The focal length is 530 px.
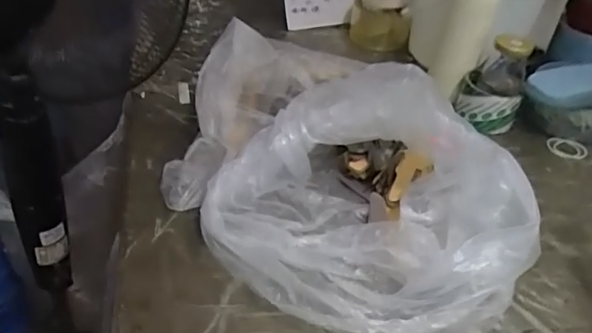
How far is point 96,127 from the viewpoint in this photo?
1.057 meters

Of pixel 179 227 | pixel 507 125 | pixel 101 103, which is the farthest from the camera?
pixel 101 103

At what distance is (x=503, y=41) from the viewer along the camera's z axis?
2.256ft

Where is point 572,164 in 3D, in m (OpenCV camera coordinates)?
(0.357, -0.004, 0.701)

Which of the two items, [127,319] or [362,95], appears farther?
[362,95]

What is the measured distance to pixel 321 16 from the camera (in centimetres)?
94.8

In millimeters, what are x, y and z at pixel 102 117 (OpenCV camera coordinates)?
(-383, -96, 1033)

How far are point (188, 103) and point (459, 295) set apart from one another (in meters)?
0.437

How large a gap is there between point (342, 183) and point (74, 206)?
39.9cm

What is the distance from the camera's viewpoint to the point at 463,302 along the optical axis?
472mm

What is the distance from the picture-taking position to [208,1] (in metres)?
1.016

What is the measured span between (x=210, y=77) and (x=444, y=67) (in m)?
0.402

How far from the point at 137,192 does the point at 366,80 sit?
275 mm

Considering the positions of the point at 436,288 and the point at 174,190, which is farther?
the point at 174,190

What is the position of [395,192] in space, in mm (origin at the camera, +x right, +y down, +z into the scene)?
(108, 28, 586)

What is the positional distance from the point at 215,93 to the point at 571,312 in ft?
1.403

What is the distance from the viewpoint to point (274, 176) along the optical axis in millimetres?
574

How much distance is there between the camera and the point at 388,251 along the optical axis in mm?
512

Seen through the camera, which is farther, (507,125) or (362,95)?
(507,125)

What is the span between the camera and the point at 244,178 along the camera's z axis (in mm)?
544

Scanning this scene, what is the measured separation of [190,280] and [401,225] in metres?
0.212

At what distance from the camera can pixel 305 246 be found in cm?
53.4

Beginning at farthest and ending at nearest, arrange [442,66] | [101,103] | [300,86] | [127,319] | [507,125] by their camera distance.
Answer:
[101,103] > [442,66] > [507,125] > [300,86] > [127,319]
